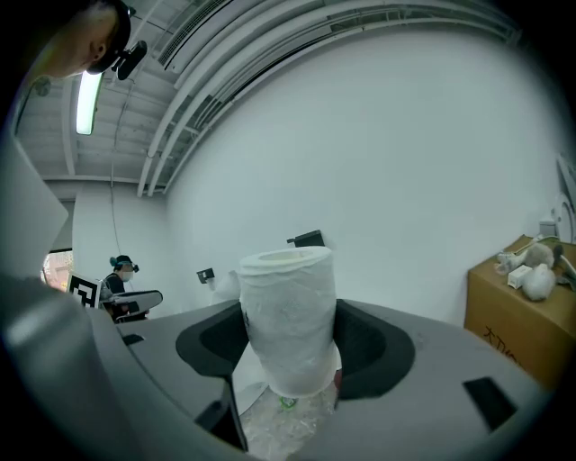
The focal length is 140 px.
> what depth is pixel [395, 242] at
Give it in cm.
Around 59.3 cm.
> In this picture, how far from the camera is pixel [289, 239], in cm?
Around 84.3 cm.
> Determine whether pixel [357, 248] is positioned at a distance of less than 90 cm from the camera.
Yes.
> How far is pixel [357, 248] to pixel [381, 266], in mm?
Around 162 mm.
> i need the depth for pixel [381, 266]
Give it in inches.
Around 24.8 in.
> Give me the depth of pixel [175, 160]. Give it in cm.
Around 176.1 cm.
